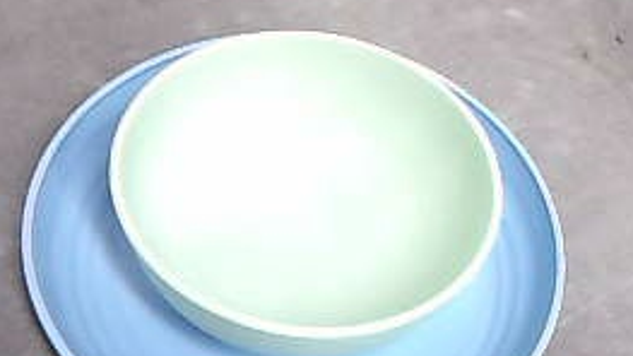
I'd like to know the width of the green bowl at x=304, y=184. About 138 mm.
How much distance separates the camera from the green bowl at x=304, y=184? About 446 mm.
